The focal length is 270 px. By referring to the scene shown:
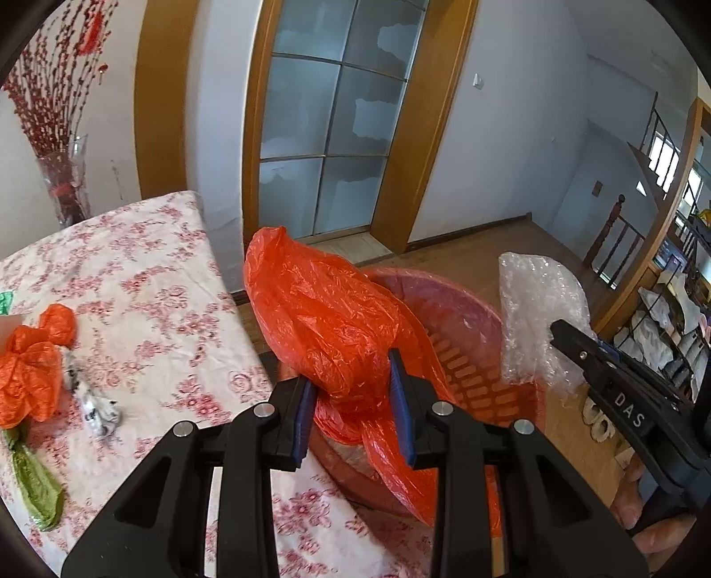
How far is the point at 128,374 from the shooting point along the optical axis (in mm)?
159

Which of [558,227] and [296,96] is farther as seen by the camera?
[558,227]

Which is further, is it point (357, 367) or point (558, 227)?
point (558, 227)

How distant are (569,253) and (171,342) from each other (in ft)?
13.715

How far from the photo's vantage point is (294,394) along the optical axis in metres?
0.089

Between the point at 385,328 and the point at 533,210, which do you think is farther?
the point at 533,210

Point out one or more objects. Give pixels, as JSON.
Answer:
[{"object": "small bright windows", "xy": [665, 159]}]

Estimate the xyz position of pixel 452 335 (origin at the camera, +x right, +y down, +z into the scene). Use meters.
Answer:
(0.139, 0.067, 0.368)

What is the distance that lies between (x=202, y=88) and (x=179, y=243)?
0.632 meters

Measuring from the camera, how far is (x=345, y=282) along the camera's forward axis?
126mm

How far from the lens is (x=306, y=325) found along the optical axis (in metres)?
0.107

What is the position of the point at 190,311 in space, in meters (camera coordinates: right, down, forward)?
(-0.153, 0.021, 0.224)

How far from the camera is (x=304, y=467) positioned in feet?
0.492

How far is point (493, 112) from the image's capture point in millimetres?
1388

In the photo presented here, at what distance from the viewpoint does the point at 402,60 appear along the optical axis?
1118mm

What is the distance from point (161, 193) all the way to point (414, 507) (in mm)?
954

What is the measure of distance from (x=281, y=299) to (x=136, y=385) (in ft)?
0.548

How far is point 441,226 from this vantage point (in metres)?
1.928
